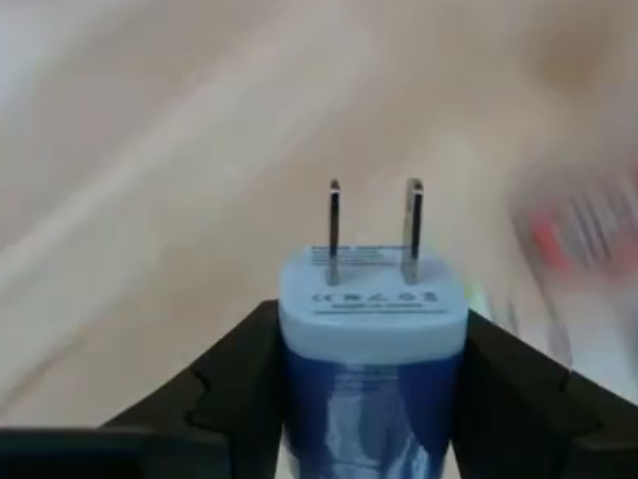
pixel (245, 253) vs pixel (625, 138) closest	Pixel (245, 253)
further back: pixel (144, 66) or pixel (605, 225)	Pixel (605, 225)
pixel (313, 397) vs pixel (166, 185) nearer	Pixel (313, 397)
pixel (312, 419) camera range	8.3 centimeters
